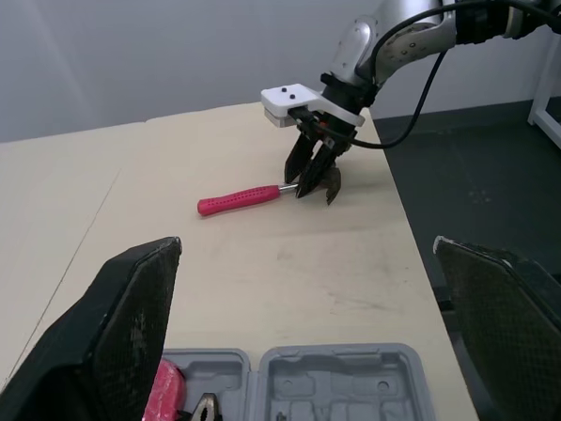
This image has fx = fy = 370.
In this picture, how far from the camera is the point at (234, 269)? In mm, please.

387 millimetres.

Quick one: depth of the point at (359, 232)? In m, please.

0.398 metres.

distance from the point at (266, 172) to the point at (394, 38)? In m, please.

Close to 0.231 metres.

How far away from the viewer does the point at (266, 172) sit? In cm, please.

Estimated at 50.2 centimetres.

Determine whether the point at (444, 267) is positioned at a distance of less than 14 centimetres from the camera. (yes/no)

yes

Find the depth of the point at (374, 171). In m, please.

Approximately 0.469 metres.

